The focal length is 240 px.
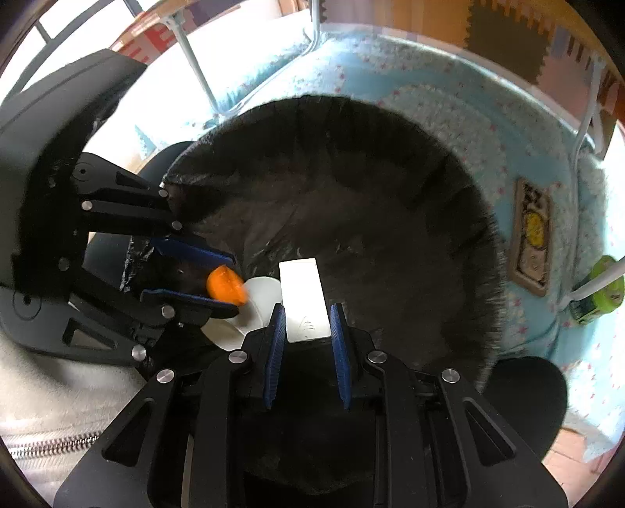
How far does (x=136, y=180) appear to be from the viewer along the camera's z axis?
0.12 m

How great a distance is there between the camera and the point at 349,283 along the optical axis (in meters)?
0.24

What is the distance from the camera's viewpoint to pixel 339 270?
0.811ft

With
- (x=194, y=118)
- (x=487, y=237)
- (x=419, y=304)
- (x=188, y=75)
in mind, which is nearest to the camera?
(x=487, y=237)

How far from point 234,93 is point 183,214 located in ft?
1.39

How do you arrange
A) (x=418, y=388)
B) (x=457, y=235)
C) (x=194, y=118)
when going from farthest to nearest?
1. (x=194, y=118)
2. (x=457, y=235)
3. (x=418, y=388)

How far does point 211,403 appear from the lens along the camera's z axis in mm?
55

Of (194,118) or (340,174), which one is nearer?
(340,174)

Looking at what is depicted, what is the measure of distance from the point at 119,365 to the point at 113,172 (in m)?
0.12

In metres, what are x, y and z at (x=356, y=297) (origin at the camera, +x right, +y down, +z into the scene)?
(0.044, 0.042, 0.237)

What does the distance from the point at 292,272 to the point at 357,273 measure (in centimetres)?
10.7

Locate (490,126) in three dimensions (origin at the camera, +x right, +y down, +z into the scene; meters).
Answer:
(0.278, -0.201, 0.256)

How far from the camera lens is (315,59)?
38.8 cm

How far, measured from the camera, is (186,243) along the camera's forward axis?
0.14 m

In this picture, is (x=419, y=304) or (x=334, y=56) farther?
(x=334, y=56)

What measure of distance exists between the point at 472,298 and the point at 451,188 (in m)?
0.06

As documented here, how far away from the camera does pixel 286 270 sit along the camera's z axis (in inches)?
5.76

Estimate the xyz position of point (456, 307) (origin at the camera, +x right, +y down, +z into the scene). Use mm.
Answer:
(76, 27, 107)

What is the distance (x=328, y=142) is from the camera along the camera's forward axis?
6.14 inches

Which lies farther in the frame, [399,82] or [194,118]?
[194,118]

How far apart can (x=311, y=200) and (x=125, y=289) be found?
0.585 feet

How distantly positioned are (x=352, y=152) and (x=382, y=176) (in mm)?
27

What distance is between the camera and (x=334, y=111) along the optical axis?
130mm
